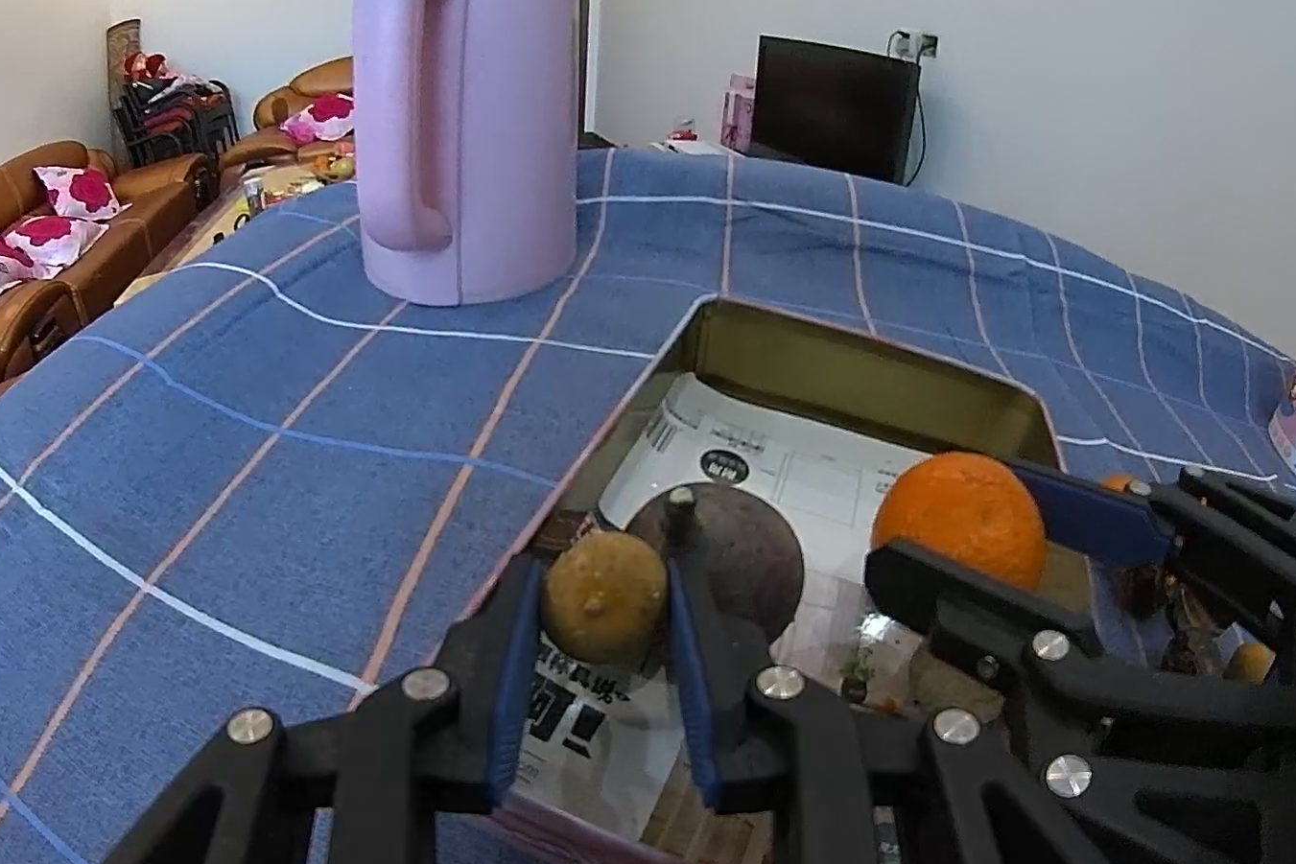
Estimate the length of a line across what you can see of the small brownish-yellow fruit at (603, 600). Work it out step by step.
Real size ~ 2.6 cm
Opposite edges: (593, 663), (615, 531)
Apparent size = sqrt((615 - 593)**2 + (663 - 531)**2) = 134 px
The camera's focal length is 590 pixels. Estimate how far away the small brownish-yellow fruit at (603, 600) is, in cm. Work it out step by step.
Distance = focal length * real size / apparent size = 590 * 2.6 / 134 = 11.4 cm
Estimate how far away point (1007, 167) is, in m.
1.138
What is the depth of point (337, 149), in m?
2.401
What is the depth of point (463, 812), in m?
0.066
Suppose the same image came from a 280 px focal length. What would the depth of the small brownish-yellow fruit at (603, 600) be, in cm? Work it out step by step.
Distance = focal length * real size / apparent size = 280 * 2.6 / 134 = 5.4 cm
